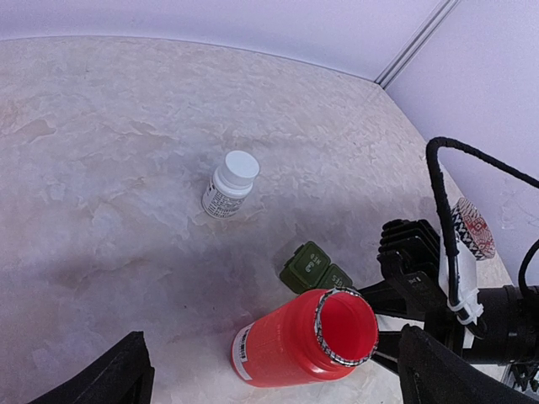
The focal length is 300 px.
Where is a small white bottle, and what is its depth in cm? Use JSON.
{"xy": [231, 181], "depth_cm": 22.7}
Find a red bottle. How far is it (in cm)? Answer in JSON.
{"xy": [315, 338], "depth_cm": 12.6}
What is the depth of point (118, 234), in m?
0.209
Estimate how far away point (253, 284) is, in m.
0.241
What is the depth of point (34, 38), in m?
0.276
